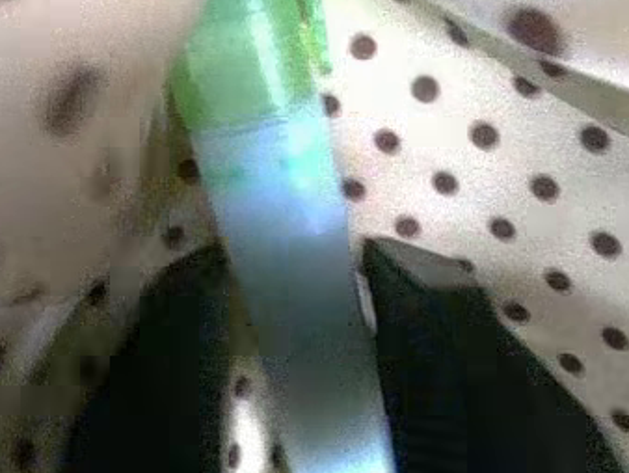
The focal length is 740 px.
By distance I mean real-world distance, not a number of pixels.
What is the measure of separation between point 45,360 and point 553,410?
61 mm

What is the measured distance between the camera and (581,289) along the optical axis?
0.369 ft

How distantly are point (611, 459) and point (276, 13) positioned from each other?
0.055m

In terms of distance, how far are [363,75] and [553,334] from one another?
0.156 ft

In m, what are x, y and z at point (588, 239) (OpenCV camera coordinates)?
(0.039, 0.000, 0.111)

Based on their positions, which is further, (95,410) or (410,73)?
(410,73)

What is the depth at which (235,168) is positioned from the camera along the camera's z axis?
3.41 inches

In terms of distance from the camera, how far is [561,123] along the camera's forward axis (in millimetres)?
107

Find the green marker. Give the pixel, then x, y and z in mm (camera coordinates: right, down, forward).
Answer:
[276, 189], at (-5, -6, 89)

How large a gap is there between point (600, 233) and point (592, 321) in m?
0.013

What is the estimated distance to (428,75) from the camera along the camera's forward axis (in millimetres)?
107

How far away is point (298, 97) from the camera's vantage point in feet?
0.282

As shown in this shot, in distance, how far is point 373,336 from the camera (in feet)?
0.320

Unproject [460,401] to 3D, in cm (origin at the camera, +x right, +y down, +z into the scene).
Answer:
(1.3, 1.5, 7.1)

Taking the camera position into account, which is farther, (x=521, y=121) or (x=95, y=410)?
(x=521, y=121)

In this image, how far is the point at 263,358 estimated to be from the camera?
0.097 meters

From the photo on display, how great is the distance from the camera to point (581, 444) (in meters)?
0.070
